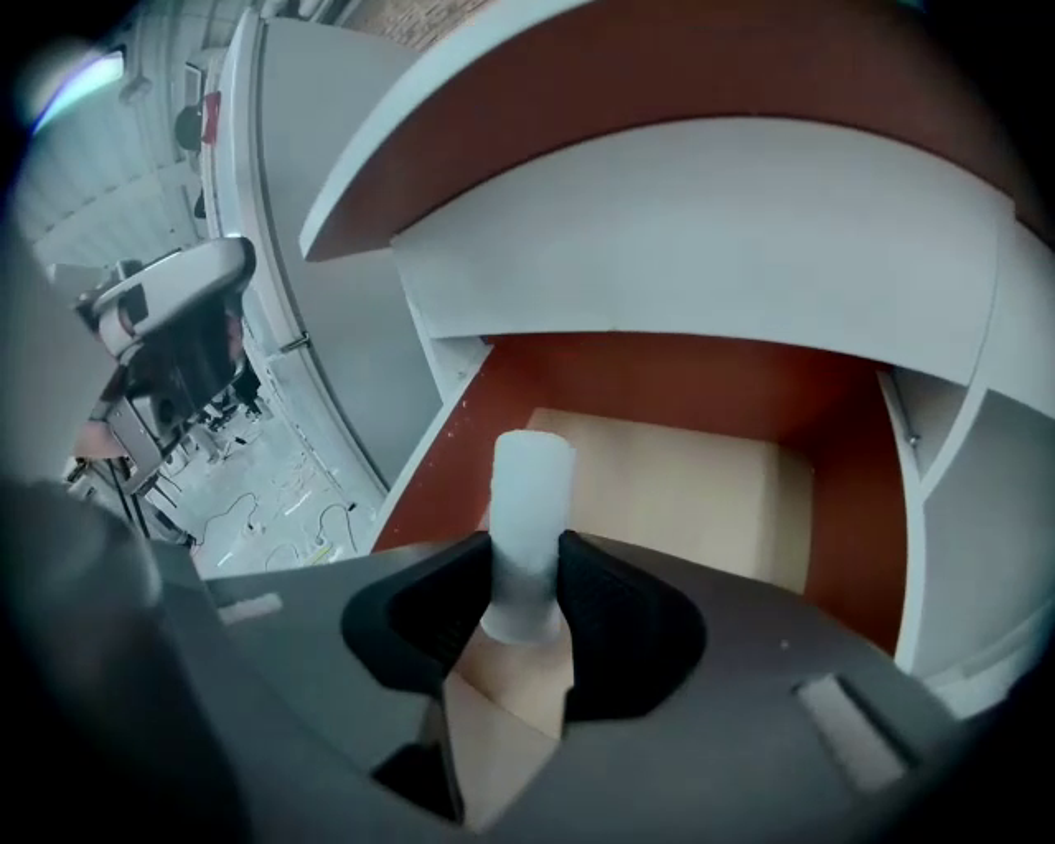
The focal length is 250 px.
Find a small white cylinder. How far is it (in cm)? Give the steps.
Position in the image: (533, 511)
Endpoints: (487, 534), (558, 540)
Span in pixels = sqrt((558 - 487)^2 + (540 - 534)^2) = 71 px
Real span ≈ 3.0 cm
Distance from the camera = focal length * real span / span in pixels = 250 * 3.0 / 71 = 10.6 cm
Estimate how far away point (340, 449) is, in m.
0.47
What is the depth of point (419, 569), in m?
0.06
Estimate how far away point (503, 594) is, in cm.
9.6
